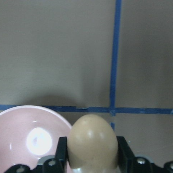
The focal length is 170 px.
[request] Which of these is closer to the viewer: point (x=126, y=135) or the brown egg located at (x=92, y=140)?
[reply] the brown egg located at (x=92, y=140)
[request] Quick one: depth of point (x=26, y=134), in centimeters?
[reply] Maybe 28.6 centimeters.
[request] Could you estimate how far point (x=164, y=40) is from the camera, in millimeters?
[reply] The camera is 304 millimeters from point (x=164, y=40).
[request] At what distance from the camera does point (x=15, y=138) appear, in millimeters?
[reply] Maybe 279 millimeters.
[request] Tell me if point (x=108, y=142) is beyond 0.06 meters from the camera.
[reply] Yes.
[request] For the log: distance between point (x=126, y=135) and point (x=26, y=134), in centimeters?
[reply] roughly 17.7 centimeters
